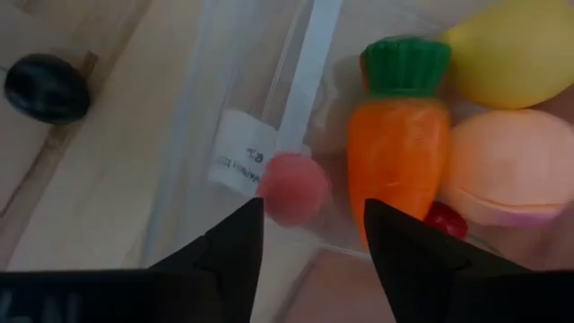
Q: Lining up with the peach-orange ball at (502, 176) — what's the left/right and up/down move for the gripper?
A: The offset is 7.4 cm right and 1.2 cm up.
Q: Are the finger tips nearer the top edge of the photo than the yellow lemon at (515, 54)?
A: No.
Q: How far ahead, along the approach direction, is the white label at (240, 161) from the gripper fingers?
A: About 3.6 cm, forward only.
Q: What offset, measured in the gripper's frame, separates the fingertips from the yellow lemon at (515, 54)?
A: Move the gripper 7.4 cm right, 5.7 cm up and 1.8 cm forward.
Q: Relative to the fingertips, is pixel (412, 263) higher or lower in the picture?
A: Pixel (412, 263) is lower in the picture.
